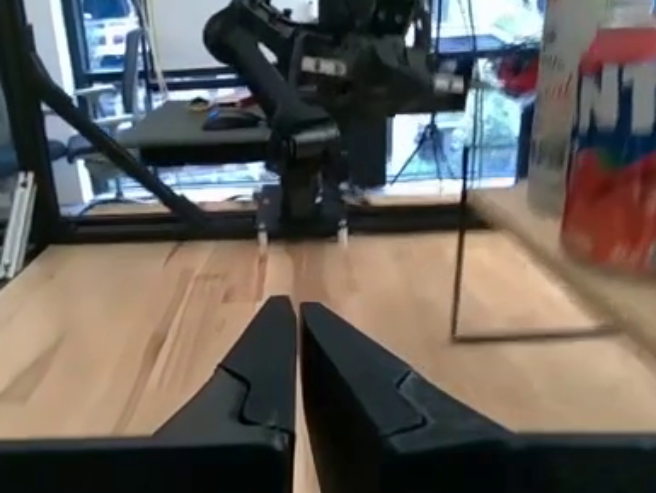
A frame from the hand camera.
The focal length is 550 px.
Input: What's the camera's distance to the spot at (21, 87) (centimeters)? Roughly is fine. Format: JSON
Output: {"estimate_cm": 67}
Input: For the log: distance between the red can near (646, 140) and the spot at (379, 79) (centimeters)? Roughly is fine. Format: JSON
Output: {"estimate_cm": 28}
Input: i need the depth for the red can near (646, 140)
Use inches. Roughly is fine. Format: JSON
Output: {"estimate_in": 10}
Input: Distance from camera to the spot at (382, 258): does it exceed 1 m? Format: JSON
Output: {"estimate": false}
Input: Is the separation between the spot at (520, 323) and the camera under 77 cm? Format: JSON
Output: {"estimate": true}
